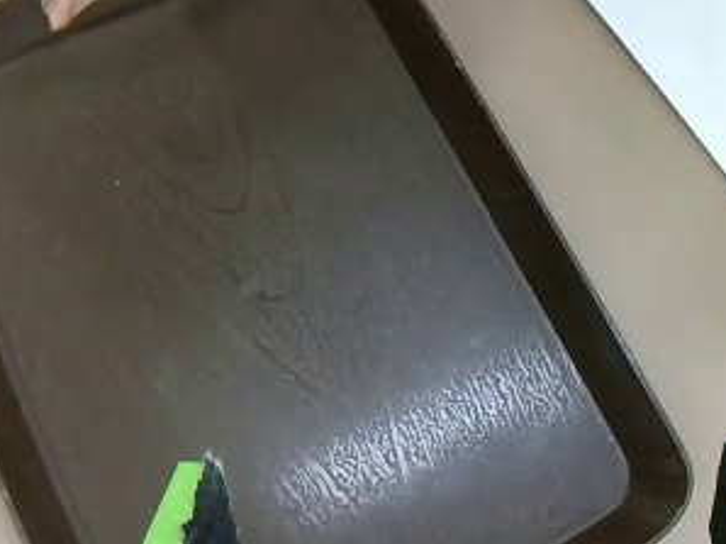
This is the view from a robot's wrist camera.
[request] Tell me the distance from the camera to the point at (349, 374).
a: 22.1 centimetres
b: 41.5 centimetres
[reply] b
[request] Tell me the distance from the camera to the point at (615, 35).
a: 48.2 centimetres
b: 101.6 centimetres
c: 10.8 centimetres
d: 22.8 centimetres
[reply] a
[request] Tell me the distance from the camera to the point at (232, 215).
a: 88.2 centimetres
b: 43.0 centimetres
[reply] b
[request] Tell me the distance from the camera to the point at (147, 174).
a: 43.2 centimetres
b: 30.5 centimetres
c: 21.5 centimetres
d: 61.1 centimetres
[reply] a
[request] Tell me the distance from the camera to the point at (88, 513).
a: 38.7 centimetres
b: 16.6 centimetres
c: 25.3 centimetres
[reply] a
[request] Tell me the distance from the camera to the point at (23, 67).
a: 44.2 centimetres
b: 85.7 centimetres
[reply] a
